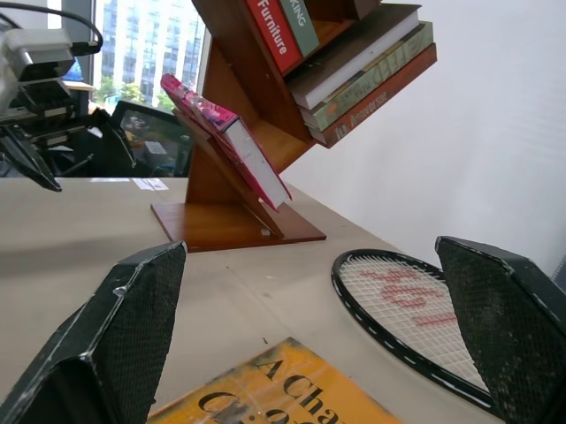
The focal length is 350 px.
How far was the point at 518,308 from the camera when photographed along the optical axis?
6.7 centimetres

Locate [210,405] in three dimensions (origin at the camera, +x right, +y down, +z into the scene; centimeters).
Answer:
(-5.5, 15.6, 28.0)

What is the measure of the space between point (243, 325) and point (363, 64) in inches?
15.35

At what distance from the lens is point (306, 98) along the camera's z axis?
482 millimetres

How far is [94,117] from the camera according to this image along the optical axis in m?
0.418

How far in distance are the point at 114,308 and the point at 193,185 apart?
0.613m

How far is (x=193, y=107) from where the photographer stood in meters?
0.460

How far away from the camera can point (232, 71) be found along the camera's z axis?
596mm

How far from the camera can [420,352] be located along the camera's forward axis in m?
0.415

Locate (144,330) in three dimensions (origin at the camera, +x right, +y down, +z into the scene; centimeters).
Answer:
(-2.8, 2.5, 7.3)

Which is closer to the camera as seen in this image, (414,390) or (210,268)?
(414,390)

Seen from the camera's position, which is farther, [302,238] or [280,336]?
[302,238]

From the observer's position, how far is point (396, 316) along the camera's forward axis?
473 mm

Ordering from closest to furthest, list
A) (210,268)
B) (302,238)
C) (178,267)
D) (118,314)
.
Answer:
(118,314) → (178,267) → (210,268) → (302,238)

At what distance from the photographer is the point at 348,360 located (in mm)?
393

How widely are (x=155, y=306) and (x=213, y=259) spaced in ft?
1.491

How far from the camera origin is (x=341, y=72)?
48.5cm

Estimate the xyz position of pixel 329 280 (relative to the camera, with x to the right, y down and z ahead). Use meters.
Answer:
(0.078, 0.105, 0.543)

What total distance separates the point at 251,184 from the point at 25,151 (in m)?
0.272

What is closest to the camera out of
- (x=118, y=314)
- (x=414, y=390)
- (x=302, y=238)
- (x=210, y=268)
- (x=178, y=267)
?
(x=118, y=314)

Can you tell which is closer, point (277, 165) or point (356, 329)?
point (356, 329)

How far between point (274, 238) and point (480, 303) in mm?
541
